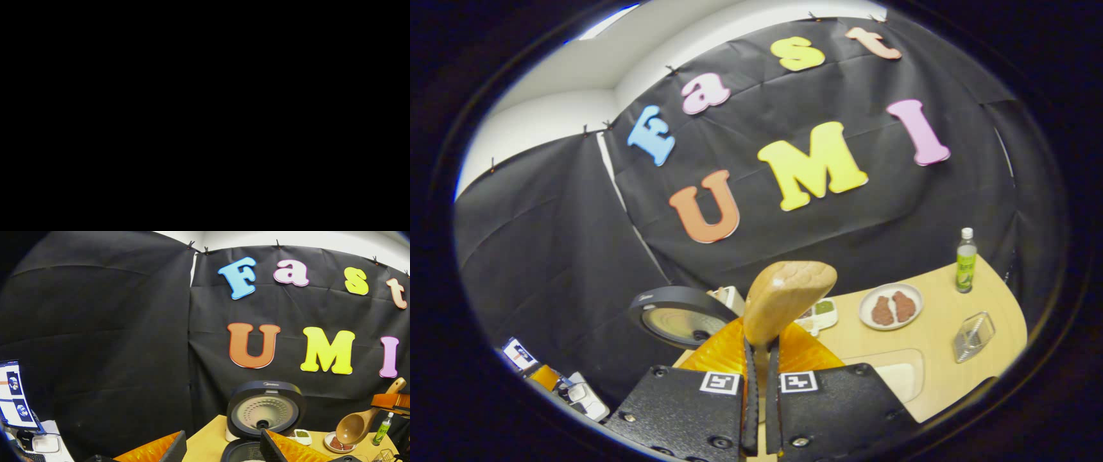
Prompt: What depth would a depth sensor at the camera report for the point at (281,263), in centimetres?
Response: 80.4

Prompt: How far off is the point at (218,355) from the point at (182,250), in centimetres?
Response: 88.6

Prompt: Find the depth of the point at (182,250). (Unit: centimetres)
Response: 95.1

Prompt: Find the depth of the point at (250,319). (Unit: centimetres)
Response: 91.5

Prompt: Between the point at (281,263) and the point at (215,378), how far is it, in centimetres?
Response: 94.3

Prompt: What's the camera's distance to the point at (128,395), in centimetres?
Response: 74.6

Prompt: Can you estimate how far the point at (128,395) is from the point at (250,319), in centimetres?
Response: 84.0

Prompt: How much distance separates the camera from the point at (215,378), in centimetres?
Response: 98.2

